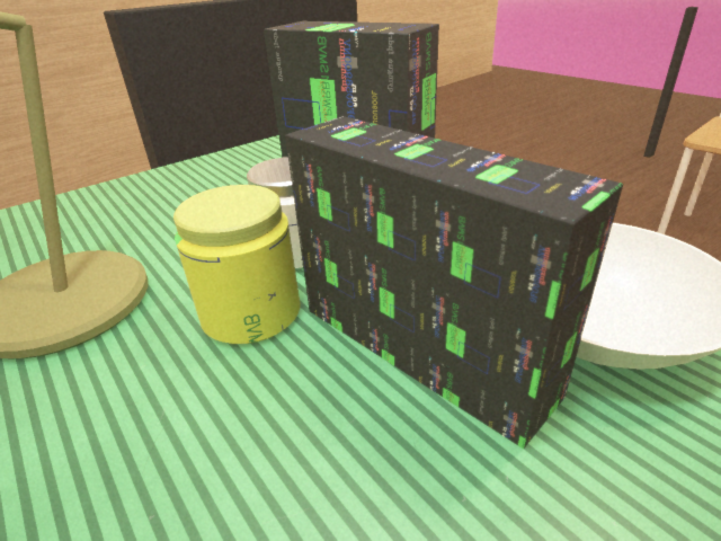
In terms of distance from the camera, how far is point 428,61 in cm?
45.2

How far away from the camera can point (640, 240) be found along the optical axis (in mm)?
426

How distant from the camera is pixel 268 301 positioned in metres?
0.381

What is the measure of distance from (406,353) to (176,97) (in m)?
1.369

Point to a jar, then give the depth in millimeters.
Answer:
(238, 263), 352 millimeters

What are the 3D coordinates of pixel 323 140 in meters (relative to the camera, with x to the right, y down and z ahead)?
(-0.025, -0.090, 0.328)

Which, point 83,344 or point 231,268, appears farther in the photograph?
point 83,344

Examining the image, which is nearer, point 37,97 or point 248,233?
point 248,233

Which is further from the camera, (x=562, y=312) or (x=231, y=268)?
(x=231, y=268)

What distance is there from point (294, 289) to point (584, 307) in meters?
0.227

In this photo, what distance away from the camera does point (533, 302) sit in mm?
249

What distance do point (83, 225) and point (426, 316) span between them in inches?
19.44

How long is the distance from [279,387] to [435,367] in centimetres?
11.8

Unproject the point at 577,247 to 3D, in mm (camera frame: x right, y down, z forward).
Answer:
(105, -11, 231)

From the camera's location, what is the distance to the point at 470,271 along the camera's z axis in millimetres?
271

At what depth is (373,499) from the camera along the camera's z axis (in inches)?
11.07

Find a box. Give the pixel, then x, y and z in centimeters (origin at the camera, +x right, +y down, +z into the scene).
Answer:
(452, 263), at (5.4, -0.4, 27.9)

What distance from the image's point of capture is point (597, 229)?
0.244 m

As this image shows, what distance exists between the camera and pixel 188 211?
0.367m
